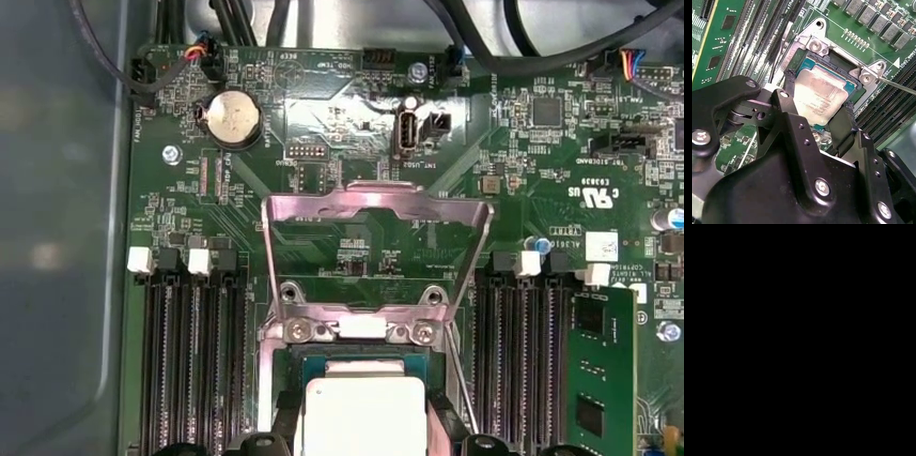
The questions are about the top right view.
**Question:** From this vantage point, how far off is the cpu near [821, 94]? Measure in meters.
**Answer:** 0.144 meters.

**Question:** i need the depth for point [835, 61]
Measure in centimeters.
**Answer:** 14.0 centimeters.

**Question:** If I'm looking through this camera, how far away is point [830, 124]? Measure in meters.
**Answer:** 0.156 meters.

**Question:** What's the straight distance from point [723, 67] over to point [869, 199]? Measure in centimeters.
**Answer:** 13.1 centimeters.

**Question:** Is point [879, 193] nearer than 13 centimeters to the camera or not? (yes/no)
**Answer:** Yes.

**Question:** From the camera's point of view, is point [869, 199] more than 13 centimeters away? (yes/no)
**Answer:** No.

